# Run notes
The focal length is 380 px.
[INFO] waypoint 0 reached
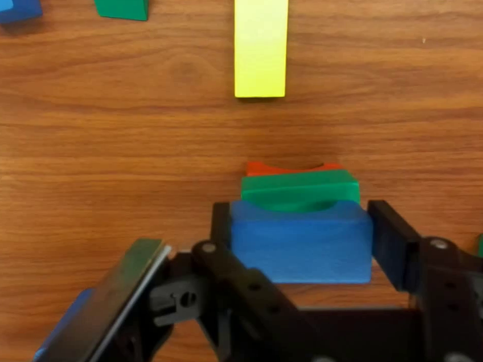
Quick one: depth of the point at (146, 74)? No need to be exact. 24 centimeters
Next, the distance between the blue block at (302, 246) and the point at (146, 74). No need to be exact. 15 centimeters
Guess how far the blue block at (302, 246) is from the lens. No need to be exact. 16 centimeters
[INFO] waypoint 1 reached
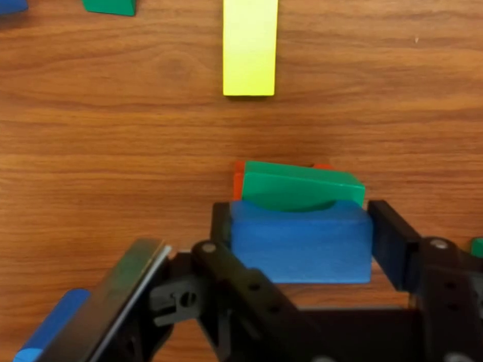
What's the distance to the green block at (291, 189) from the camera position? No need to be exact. 18 centimeters
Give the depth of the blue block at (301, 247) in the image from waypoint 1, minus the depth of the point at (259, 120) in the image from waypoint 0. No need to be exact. -9 centimeters
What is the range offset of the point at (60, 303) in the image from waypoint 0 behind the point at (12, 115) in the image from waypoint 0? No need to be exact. 4 centimeters
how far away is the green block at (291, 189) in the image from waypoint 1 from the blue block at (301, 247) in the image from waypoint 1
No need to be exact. 3 centimeters
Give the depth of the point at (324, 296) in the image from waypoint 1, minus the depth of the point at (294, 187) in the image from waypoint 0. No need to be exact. 10 centimeters
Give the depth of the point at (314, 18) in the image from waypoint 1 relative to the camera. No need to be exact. 22 centimeters
